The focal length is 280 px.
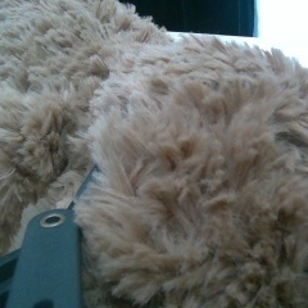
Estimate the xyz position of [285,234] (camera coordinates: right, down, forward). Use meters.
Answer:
(0.031, 0.019, 0.063)

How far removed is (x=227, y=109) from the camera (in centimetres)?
7.1

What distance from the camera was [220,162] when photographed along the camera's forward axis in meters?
0.068

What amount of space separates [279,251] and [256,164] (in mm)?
21

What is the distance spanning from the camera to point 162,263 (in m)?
0.064

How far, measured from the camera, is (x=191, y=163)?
6.9 centimetres

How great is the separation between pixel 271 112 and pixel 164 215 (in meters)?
0.037

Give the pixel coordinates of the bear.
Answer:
[210, 167]

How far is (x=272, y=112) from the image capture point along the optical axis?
69mm

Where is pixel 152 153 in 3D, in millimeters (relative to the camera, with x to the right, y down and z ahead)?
(0, 0, 71)

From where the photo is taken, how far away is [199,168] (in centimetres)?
6.8

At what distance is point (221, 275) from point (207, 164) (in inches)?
1.02

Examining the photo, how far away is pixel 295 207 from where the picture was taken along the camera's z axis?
0.063 m

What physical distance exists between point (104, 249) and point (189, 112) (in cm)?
4.1

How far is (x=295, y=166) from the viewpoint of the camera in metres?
0.067
